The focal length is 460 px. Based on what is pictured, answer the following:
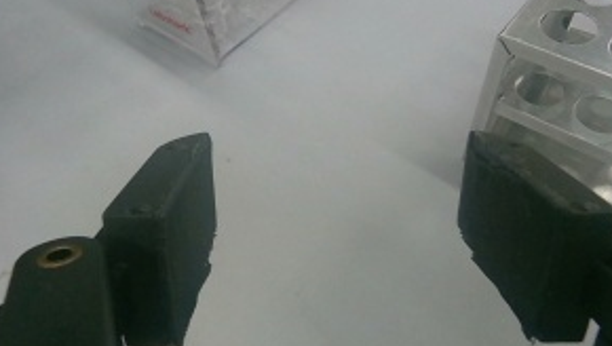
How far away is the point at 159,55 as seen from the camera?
28.0 cm

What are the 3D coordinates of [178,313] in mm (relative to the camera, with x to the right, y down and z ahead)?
(-22, 24, 79)

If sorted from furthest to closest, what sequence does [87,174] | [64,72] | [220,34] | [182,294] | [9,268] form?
[64,72], [220,34], [87,174], [9,268], [182,294]

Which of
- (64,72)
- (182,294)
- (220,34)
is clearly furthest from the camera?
(64,72)

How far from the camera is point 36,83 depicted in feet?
0.902

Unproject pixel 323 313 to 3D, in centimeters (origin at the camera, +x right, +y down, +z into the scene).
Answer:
(0.7, 5.6, 18.2)

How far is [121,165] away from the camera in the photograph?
233 millimetres

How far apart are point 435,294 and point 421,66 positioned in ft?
0.428

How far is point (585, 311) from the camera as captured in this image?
0.077m

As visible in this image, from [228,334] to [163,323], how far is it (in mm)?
110

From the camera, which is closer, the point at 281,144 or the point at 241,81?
the point at 281,144

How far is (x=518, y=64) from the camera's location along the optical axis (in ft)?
0.554

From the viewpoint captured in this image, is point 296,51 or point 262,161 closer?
point 262,161

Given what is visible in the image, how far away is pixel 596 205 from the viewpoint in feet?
0.240

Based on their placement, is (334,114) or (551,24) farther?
(334,114)

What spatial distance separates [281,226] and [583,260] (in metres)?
0.143

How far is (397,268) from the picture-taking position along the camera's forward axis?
0.190 meters

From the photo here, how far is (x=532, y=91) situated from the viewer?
0.177 metres

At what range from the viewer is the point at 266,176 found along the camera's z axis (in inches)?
8.75

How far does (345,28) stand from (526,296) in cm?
22.6

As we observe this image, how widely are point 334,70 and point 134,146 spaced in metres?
0.117

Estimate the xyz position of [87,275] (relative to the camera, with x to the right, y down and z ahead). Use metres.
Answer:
(-0.032, 0.015, 0.066)

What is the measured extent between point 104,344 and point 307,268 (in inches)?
5.57
